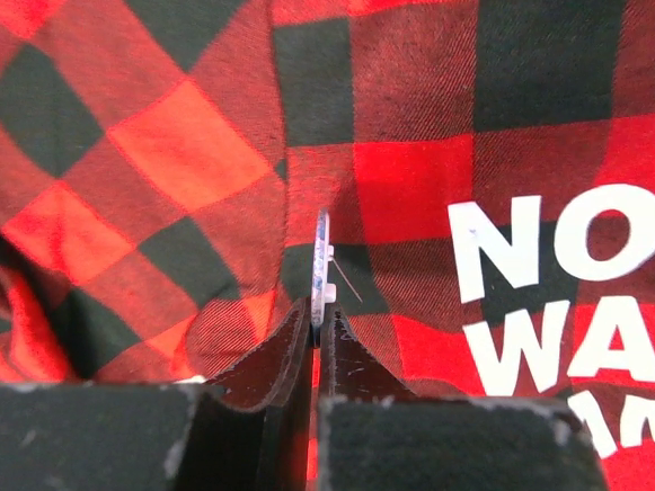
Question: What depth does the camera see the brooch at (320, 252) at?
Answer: Seen from the camera, the brooch at (320, 252) lies at a depth of 12.0 centimeters.

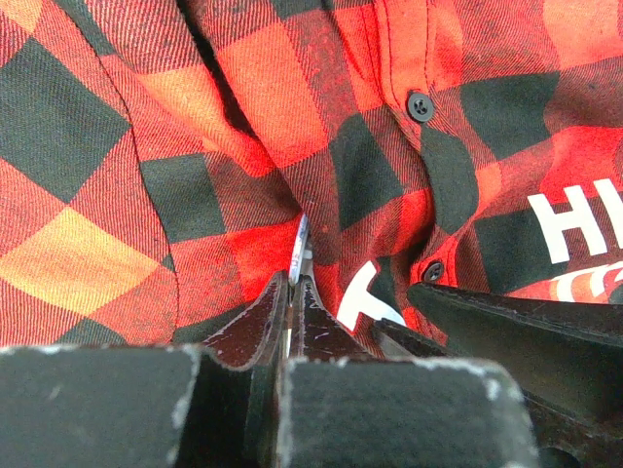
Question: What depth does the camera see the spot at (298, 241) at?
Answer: Seen from the camera, the spot at (298, 241) lies at a depth of 13.0 centimeters.

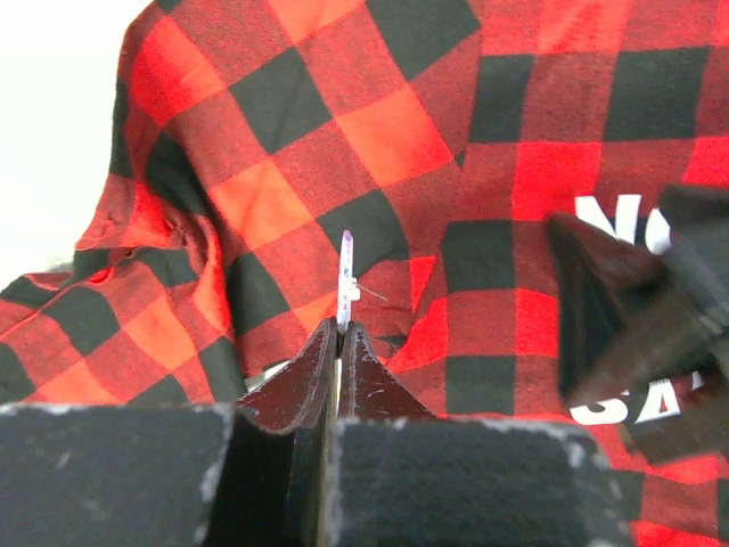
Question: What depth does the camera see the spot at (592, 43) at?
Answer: Seen from the camera, the spot at (592, 43) lies at a depth of 18.8 centimeters.

